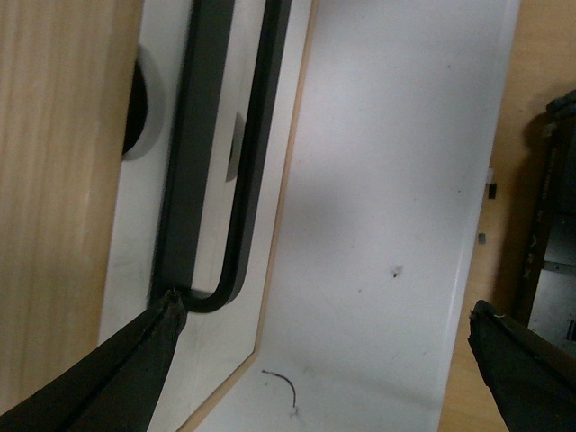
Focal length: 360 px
Operator: camera-to-handle located at (x=193, y=163) minus camera-to-point at (x=46, y=24)? Report lengths in cm.
Robot: 4.6
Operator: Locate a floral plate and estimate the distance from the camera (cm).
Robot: not in view
Operator: Not the pixel distance, the real one: how far is the point at (x=101, y=296) from the point at (x=58, y=155)? Report lengths in cm.
Robot: 4.7
Operator: What depth does the camera see the point at (x=342, y=401) at? Report lengths in cm.
Robot: 30.5
